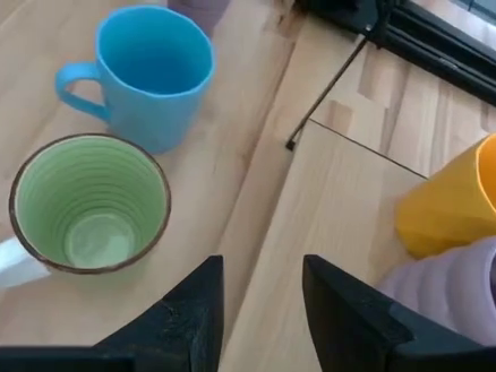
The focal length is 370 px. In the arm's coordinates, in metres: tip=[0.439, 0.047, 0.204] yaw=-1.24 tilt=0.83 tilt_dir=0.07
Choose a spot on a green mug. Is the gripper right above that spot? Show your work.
Green mug: at (88, 204)
Going straight down, the gripper lands at: (174, 335)
Offset right in the picture ~ -0.077 m
Offset up in the picture ~ 0.091 m
Picture right, in the arm's axes = (cos(yaw), sin(yaw)) = (cos(-1.24), sin(-1.24)) = (0.325, -0.946)
Picture up, in the arm's axes = (-sin(yaw), cos(yaw)) = (0.946, 0.325)
Move = offset right * picture right + offset up * picture up = -0.077 * (0.325, -0.946) + 0.091 * (0.946, 0.325) = (0.061, 0.102) m
New position = tip + move = (0.439, 0.047) + (0.061, 0.102) = (0.500, 0.149) m
Length of the move = sqrt(0.061**2 + 0.102**2) = 0.119 m
Lined up (within 0.02 m)? 0.119 >= 0.02, so no
